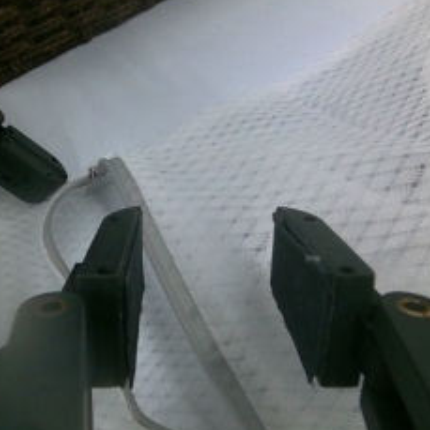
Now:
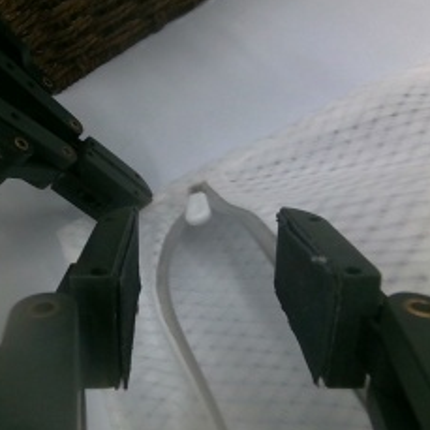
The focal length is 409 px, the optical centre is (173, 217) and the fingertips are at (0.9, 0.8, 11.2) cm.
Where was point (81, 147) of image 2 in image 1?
[0, 134]
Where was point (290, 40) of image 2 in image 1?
[189, 57]
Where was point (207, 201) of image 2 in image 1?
[106, 183]
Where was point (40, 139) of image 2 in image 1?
out of view
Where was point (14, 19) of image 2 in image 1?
out of view
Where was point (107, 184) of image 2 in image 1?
[22, 167]
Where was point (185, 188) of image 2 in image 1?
[93, 170]
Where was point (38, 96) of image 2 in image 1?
out of view
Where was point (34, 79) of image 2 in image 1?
out of view
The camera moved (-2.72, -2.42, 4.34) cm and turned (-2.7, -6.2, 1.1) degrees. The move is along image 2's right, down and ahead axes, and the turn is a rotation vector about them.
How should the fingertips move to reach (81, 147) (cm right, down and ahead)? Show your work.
Same point in image 1: (0, 134)
Lens distortion: small
Corrected for the turn = (0, 134) rotated by (2.7, 6.2, -1.1) degrees = (47, 120)
Disparity in x = 47 - 81 = -34 px
Pixels from centre = 47 - 173 = -126 px
Depth = (focal length · move right - pixels from centre · move ahead) / disparity = (409 · (-2.72) - (-126) · 4.34) / (-34) = (-1112.48 - (-546.84)) / (-34) = -565.64 / (-34) = 16.6 cm
Right of the camera = (x - centre x) · depth / focal length = (81 - 173) · 16.6 / 409 = -3.7 cm
Down from the camera = (y - centre y) · depth / focal length = (147 - 217) · 16.6 / 409 = -2.8 cm
Offset = (right, down, depth) - fingertips = (-3.7, -2.8, 16.6) - (0.9, 0.8, 11.2) = (-4.6, -3.6, 5.4) cm
Is that point where the fingertips would close? no
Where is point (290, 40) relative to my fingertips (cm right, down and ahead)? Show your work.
Same point in image 1: (189, 57)
Lens distortion: small
Corrected for the turn = (189, 57) rotated by (2.7, 6.2, -1.1) degrees = (231, 32)
Disparity in x = 231 - 290 = -59 px
Pixels from centre = 231 - 173 = 58 px
Depth = (focal length · move right - pixels from centre · move ahead) / disparity = (409 · (-2.72) - 58 · 4.34) / (-59) = (-1112.48 - 251.72) / (-59) = -1364.2 / (-59) = 23.1 cm
Right of the camera = (x - centre x) · depth / focal length = (290 - 173) · 23.1 / 409 = 6.6 cm
Down from the camera = (y - centre y) · depth / focal length = (40 - 217) · 23.1 / 409 = -10.0 cm
Offset = (right, down, depth) - fingertips = (6.6, -10.0, 23.1) - (0.9, 0.8, 11.2) = (5.7, -10.8, 11.9) cm
Is that point where the fingertips would close? no
